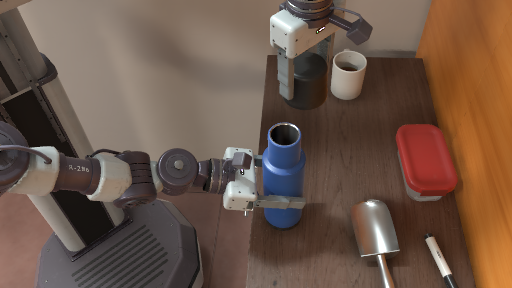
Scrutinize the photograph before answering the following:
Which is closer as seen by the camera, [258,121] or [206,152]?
[258,121]

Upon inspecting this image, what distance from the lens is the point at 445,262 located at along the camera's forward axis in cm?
85.0

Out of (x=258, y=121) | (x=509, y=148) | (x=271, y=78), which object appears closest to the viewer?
(x=509, y=148)

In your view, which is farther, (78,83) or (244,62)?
(78,83)

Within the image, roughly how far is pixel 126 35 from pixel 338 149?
741 millimetres

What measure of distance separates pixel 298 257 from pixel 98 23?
3.001ft

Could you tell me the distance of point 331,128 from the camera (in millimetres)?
1092

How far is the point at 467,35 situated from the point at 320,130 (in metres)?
0.37

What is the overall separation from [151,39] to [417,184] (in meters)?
0.88

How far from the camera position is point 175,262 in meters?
1.46

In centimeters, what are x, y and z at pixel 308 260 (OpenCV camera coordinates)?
(10.0, 22.3, 88.0)

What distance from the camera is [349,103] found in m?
1.14

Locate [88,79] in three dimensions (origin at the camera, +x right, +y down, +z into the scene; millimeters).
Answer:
(-556, -214, 1528)

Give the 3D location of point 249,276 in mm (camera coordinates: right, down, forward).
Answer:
(-12, 249, 863)

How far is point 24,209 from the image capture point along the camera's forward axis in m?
1.90

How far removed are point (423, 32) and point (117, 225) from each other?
3.658ft

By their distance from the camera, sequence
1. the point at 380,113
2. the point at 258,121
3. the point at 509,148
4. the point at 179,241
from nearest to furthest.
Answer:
the point at 509,148, the point at 380,113, the point at 179,241, the point at 258,121

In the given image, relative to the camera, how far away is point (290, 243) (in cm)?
90.4

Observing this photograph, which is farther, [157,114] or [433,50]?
[157,114]

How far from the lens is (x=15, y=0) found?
72.5 cm

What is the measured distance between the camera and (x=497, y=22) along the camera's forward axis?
0.79 m

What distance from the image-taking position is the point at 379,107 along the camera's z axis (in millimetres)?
1130

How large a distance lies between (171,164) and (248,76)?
0.74m
